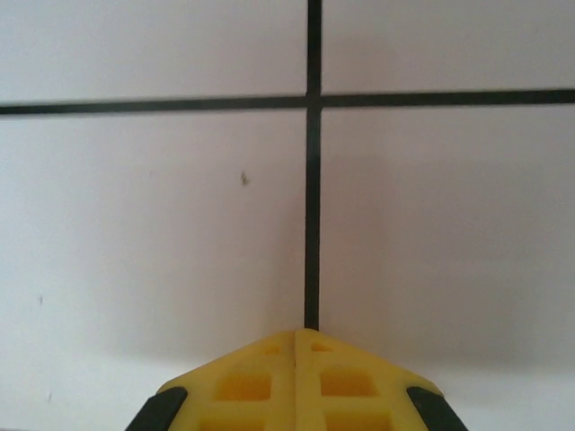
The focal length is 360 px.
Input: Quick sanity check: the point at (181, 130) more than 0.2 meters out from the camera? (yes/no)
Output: No.
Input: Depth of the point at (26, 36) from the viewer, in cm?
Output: 10 centimeters.
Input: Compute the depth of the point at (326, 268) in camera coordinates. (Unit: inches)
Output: 4 inches.
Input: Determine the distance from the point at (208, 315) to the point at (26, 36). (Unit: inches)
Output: 4 inches.
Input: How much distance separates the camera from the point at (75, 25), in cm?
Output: 10 centimeters.
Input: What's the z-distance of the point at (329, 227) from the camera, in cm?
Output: 9 centimeters.
